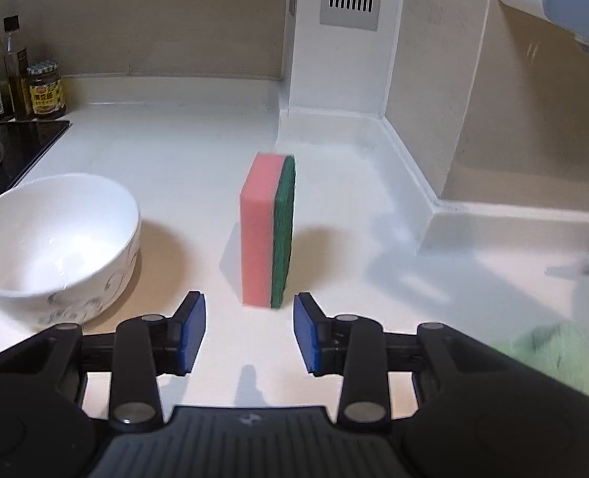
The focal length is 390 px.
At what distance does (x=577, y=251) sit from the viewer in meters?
0.420

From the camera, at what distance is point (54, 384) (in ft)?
0.197

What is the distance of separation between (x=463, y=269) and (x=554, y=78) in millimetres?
224

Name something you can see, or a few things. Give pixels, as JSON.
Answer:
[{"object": "green cloth", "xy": [551, 360]}]

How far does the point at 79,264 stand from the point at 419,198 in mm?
353

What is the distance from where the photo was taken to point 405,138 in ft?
1.535

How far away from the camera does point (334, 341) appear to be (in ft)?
0.338

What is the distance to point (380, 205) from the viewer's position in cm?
52.1

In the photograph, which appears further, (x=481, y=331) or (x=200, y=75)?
(x=200, y=75)

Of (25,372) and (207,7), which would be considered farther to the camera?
(207,7)

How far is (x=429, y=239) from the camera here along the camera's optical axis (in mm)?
412

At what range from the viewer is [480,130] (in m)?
0.320

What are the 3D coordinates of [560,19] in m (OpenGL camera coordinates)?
(0.202, 0.155, -0.209)

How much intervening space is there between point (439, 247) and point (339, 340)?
34.4 cm

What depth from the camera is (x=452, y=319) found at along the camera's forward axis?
384mm

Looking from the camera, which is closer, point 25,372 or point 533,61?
point 25,372

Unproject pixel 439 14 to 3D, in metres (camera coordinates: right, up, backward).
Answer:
(0.157, 0.231, -0.346)

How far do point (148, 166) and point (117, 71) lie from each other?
8.69 inches
